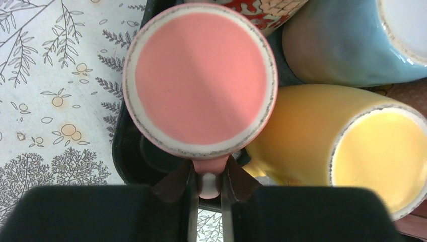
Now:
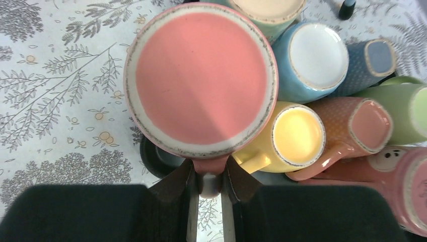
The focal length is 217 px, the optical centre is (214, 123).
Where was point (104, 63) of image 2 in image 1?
[57, 19]
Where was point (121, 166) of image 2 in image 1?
[95, 171]
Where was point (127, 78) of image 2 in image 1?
moved
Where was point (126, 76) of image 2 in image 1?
moved
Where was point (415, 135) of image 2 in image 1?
out of view
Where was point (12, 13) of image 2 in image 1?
out of view
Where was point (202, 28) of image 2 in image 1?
moved
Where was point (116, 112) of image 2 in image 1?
[82, 96]
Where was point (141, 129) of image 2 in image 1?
moved
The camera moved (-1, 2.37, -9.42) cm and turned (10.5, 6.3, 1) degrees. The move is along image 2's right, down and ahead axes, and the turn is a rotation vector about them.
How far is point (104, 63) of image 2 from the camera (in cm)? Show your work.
Same point in image 1: (57, 19)
Lens distortion: small
Corrected for the turn = (57, 19) rotated by (-10.5, -6.3, -1) degrees = (29, 61)
Parallax in x = 29 − 104 = -75 px
Pixels from centre = 29 − 214 = -185 px
Depth = (focal length × move right − pixels from centre × move ahead) / parallax = (217 × (-1) − (-185) × (-9.42)) / (-75) = (-217 − 1742.7) / (-75) = -1959.7 / (-75) = 26.1 cm
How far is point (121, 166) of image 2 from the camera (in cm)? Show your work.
Same point in image 1: (95, 171)
Lens distortion: small
Corrected for the turn = (95, 171) rotated by (-10.5, -6.3, -1) degrees = (54, 223)
Parallax in x = 54 − 121 = -67 px
Pixels from centre = 54 − 214 = -160 px
Depth = (focal length × move right − pixels from centre × move ahead) / parallax = (217 × (-1) − (-160) × (-9.42)) / (-67) = (-217 − 1507.2) / (-67) = -1724.2 / (-67) = 25.7 cm
